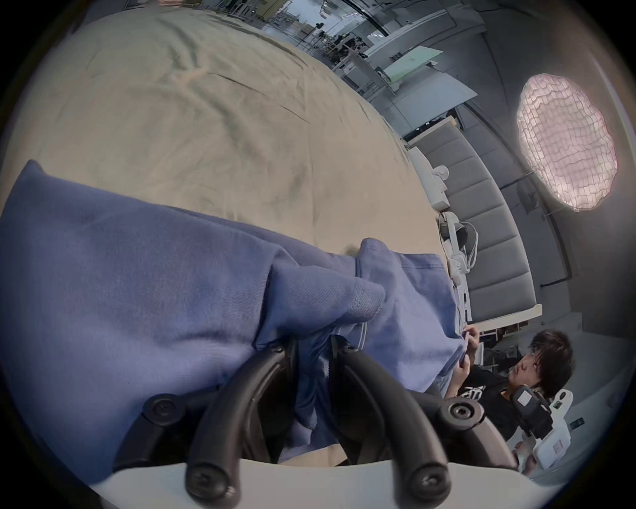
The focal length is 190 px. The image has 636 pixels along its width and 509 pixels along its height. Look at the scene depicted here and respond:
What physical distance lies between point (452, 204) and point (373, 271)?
92.5 centimetres

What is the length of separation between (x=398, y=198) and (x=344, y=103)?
0.992 ft

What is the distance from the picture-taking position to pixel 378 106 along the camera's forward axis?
2.872m

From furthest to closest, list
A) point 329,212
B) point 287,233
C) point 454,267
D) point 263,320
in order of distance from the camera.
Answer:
point 454,267 > point 329,212 > point 287,233 > point 263,320

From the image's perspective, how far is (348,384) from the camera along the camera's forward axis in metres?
0.065

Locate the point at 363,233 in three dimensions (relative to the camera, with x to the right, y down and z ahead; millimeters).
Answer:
(51, -25, 208)

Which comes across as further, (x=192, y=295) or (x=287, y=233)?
(x=287, y=233)

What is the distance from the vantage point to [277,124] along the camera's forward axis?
16.8 cm

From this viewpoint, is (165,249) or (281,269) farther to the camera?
(281,269)

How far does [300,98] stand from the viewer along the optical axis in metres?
0.234

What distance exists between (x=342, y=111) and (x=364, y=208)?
0.939 feet

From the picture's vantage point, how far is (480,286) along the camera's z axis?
62.6 centimetres

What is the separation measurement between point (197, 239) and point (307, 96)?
1.086 feet

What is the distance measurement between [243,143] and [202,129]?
0.037 metres

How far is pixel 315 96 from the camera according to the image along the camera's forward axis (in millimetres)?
281

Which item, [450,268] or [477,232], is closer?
[450,268]

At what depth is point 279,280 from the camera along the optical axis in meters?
0.092

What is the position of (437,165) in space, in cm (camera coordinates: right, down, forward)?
(67.9, -51.3, 85.2)

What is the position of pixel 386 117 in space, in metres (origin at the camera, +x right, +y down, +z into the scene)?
(1.209, -2.446, 2.623)

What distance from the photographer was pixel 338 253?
16.6 centimetres

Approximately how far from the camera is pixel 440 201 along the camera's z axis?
2.149 ft

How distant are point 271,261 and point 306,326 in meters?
0.039

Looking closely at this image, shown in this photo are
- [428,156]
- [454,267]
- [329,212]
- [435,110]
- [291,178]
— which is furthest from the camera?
[435,110]
